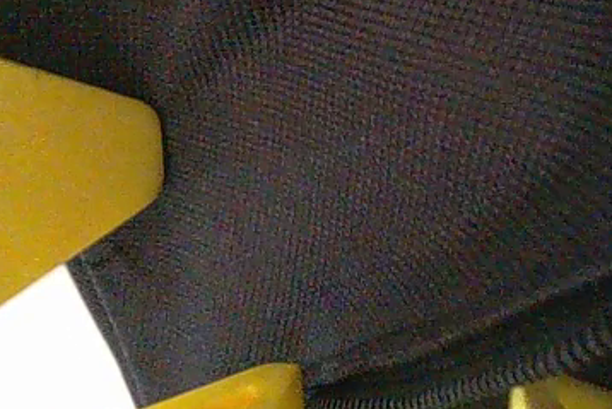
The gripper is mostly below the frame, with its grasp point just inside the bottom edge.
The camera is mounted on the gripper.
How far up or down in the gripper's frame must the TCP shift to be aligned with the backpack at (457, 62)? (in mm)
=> 48 millimetres up.
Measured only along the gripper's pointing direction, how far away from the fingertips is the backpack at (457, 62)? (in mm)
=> 6 millimetres.
